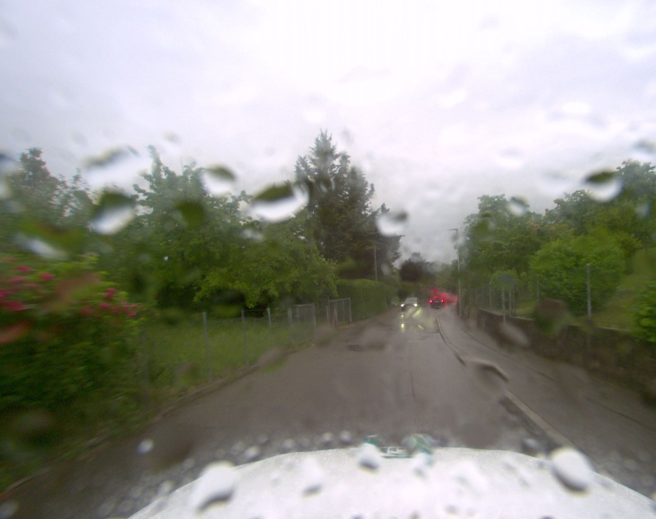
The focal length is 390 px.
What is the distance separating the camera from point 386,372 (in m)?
7.73

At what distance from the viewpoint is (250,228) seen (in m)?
19.7

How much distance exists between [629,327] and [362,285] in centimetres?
2078

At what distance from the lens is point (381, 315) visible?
3070 cm

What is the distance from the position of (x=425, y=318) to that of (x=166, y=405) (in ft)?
69.2

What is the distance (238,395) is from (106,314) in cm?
270

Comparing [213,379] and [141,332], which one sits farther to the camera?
[213,379]

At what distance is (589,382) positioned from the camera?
17.3ft

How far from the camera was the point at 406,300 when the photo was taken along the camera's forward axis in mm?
44100

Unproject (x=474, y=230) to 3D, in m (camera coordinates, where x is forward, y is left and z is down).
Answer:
(45.84, -18.08, -3.63)

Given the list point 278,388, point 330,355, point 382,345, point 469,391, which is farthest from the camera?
point 382,345

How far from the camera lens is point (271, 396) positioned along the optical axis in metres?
6.17

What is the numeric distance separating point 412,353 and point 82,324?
7.90 meters

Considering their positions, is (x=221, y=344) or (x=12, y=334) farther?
(x=221, y=344)

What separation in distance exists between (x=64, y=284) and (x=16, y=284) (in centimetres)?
61

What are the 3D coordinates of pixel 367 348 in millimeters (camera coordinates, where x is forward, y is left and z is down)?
(11481, -1247, 2654)

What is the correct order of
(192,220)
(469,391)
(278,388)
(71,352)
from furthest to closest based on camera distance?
(192,220)
(278,388)
(469,391)
(71,352)

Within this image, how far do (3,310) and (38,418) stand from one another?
48.3 inches

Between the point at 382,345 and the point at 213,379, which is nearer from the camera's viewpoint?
the point at 213,379

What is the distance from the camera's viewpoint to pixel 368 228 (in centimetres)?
4053

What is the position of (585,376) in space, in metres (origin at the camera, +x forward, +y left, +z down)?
(5.61, -4.23, 1.86)

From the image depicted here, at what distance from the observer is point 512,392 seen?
5267 mm

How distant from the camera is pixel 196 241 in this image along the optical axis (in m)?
17.9
